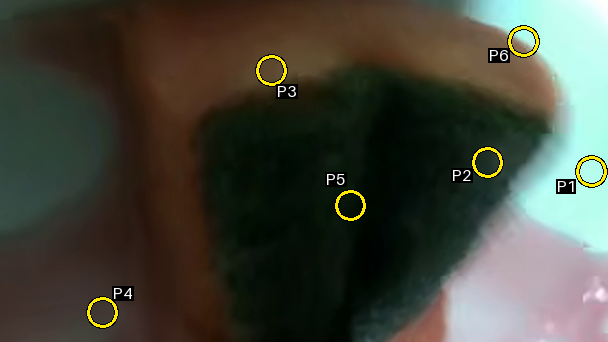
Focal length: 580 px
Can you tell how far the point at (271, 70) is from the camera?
Roughly 92 millimetres
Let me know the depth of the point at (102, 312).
Roughly 100 millimetres
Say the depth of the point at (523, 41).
Roughly 110 millimetres
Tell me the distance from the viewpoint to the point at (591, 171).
Roughly 115 millimetres
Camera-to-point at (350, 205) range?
Roughly 98 millimetres
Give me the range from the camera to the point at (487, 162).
Roughly 108 millimetres
